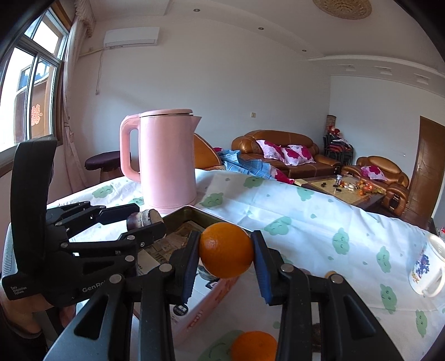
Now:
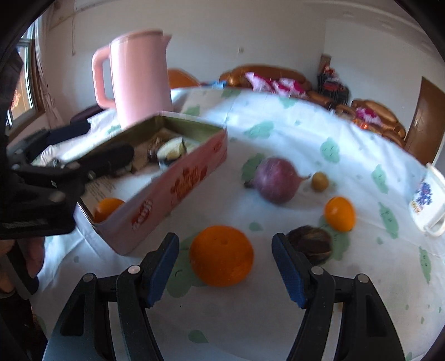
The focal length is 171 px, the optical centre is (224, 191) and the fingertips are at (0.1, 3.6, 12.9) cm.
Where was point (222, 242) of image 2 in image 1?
[259, 345]
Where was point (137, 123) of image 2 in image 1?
[168, 214]
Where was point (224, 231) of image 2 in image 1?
[258, 335]
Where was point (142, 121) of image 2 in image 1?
[172, 213]
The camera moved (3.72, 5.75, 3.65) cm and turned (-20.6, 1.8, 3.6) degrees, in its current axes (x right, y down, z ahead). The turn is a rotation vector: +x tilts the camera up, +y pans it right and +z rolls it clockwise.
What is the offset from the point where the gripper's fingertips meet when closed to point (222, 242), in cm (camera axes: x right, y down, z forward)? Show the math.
Same point in image 1: (259, 345)
Lens distortion: too large to triangulate
Depth by eye ≈ 10.1 cm
Right of the camera = (x - centre x) × depth / focal length = (222 - 224) × 10.1 / 171 = -0.1 cm
Down from the camera = (y - centre y) × depth / focal length = (242 - 191) × 10.1 / 171 = 3.0 cm
Offset = (right, down, depth) - fingertips = (-0.1, 3.0, 10.1) - (0.1, 3.6, 12.9) = (-0.2, -0.6, -2.8) cm
Would the fingertips close on that exact spot? maybe
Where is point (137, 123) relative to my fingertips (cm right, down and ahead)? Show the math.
Same point in image 1: (168, 214)
Lens distortion: too large to triangulate
Depth by eye ≈ 23.7 cm
Right of the camera ≈ -14.1 cm
Down from the camera ≈ -11.0 cm
Offset = (right, down, depth) - fingertips = (-14.1, -11.0, 23.7) - (0.1, 3.6, 12.9) = (-14.2, -14.6, 10.8) cm
Would the fingertips close on that exact spot? no
